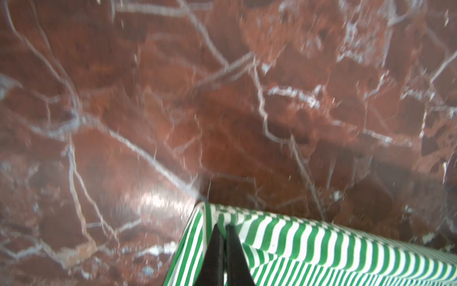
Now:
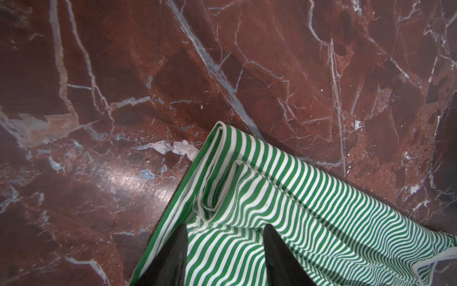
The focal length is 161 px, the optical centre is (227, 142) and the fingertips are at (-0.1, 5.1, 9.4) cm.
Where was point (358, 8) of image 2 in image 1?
[315, 102]
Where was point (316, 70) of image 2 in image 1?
[280, 163]
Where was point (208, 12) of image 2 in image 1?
[175, 152]
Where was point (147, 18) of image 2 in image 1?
[131, 171]
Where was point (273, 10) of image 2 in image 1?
[229, 133]
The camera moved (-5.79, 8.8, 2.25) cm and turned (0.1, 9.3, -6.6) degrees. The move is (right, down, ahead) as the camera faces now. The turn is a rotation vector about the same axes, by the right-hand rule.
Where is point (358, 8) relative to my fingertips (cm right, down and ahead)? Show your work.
Match in image 1: (315, 102)
Lens distortion: small
Corrected for the turn = (315, 102) rotated by (-0.1, -9.3, 6.6) degrees = (287, 113)
Disparity in y = 113 - 8 = 105 px
Pixels from centre = 113 - 142 = -29 px
Depth = (focal length × move down - pixels from centre × move ahead) / disparity = (161 × 8.8 - (-29) × 2.25) / 105 = (1416.8 - (-65.25)) / 105 = 1482.05 / 105 = 14.1 cm
Right of the camera ≈ 11.5 cm
Down from the camera ≈ -10.9 cm
Offset = (right, down, depth) - fingertips = (11.5, -10.9, 14.1) - (-0.1, 5.1, 9.4) = (11.6, -16.0, 4.7) cm
If I closed now, would that point be between the fingertips? no
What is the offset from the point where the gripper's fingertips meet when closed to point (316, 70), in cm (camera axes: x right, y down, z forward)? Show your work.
Match in image 1: (280, 163)
Lens distortion: small
Corrected for the turn = (280, 163) rotated by (-0.1, -9.3, 6.6) degrees = (250, 167)
Disparity in y = 167 - 70 = 97 px
Pixels from centre = 167 - 142 = 25 px
Depth = (focal length × move down - pixels from centre × move ahead) / disparity = (161 × 8.8 - 25 × 2.25) / 97 = (1416.8 - 56.25) / 97 = 1360.55 / 97 = 14.0 cm
Right of the camera ≈ 7.8 cm
Down from the camera ≈ -5.9 cm
Offset = (right, down, depth) - fingertips = (7.8, -5.9, 14.0) - (-0.1, 5.1, 9.4) = (7.9, -11.0, 4.6) cm
If I closed now, would that point be between the fingertips? no
